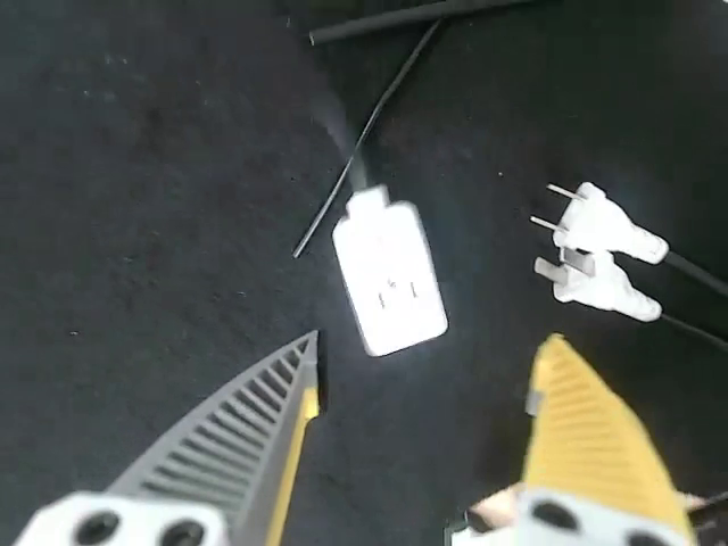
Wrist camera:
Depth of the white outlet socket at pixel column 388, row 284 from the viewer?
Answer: I'd say 7.4 inches.
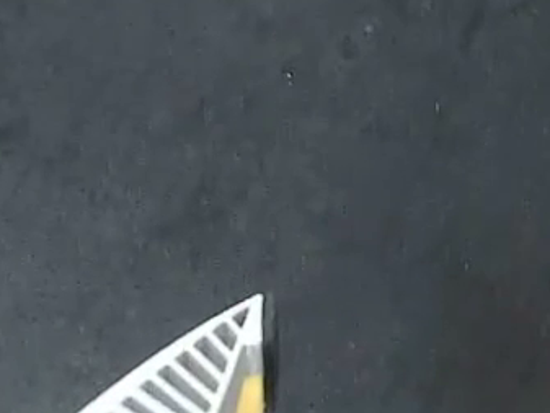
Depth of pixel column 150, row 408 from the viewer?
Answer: I'd say 3.9 inches.
